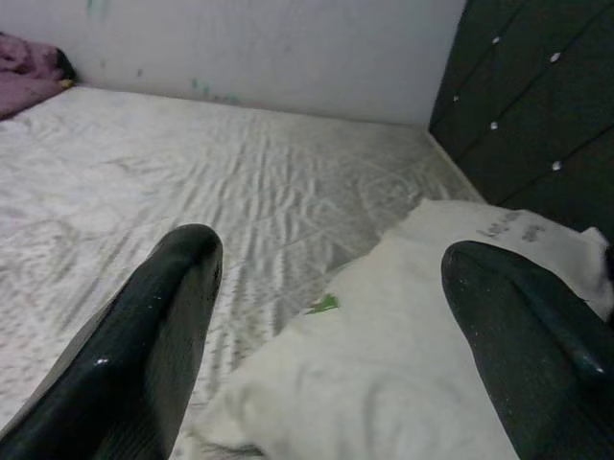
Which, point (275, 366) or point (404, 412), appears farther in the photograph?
point (275, 366)

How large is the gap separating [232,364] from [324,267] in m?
0.258

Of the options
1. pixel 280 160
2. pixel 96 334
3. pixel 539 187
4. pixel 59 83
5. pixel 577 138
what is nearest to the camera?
pixel 96 334

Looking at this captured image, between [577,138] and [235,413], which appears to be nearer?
[235,413]

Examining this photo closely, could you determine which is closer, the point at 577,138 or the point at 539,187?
the point at 577,138

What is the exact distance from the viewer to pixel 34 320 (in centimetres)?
52.1

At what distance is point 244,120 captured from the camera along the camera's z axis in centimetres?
127.4

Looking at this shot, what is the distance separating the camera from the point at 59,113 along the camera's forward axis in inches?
43.95

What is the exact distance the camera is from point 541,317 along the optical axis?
2.60 inches

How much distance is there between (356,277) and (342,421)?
0.622 feet

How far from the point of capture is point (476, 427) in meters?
0.314

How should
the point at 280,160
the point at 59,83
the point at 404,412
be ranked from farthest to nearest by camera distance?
the point at 59,83 > the point at 280,160 > the point at 404,412

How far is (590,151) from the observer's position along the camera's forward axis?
68.2 cm

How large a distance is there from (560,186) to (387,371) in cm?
61.0

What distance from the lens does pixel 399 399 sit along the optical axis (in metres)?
0.335

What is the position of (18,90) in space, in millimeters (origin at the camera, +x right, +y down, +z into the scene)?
(-860, -411, 1141)

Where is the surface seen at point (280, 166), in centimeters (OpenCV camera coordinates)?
(-7.6, -16.7, 102.2)

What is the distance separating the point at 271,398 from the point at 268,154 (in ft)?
2.593

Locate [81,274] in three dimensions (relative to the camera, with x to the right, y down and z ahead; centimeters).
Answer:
(-35.7, 7.1, 60.2)

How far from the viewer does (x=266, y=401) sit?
37.9cm

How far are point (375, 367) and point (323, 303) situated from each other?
0.387ft

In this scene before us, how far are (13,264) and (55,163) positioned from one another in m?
0.364

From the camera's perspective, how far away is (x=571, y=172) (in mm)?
722
